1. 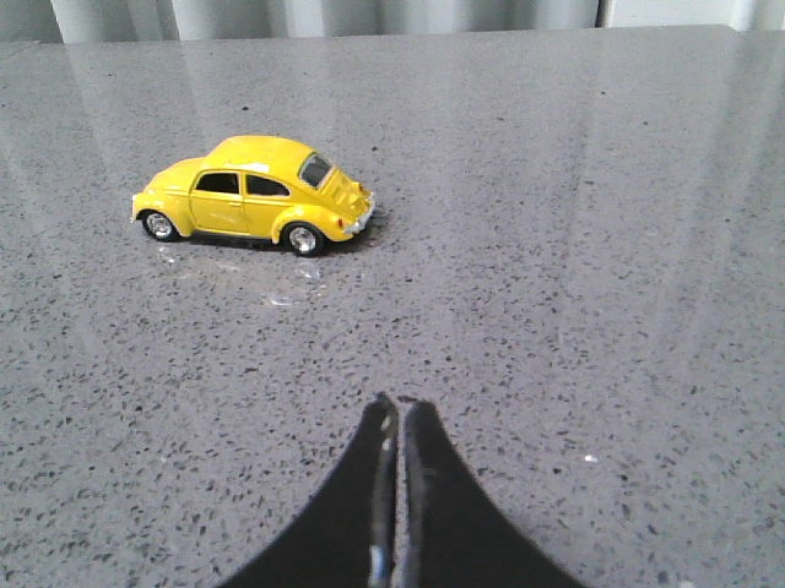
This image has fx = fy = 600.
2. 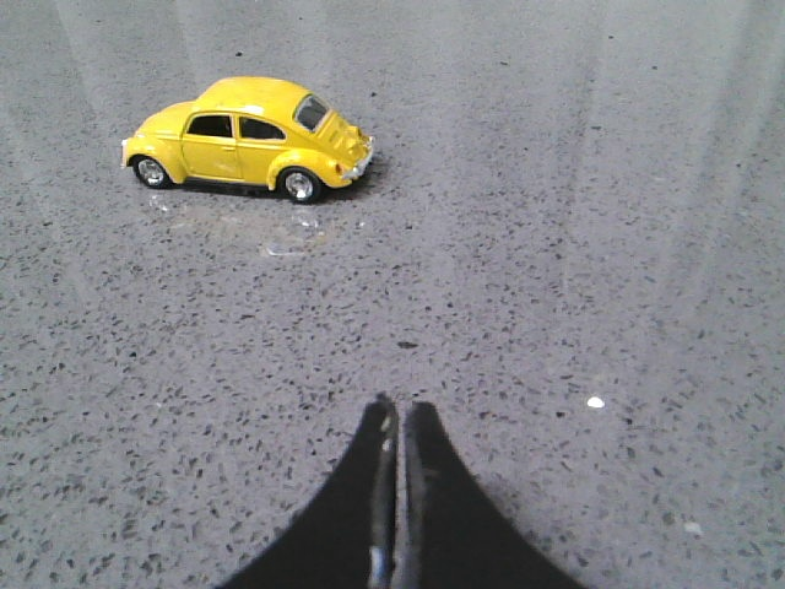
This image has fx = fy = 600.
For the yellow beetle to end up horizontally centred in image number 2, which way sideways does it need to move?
Right
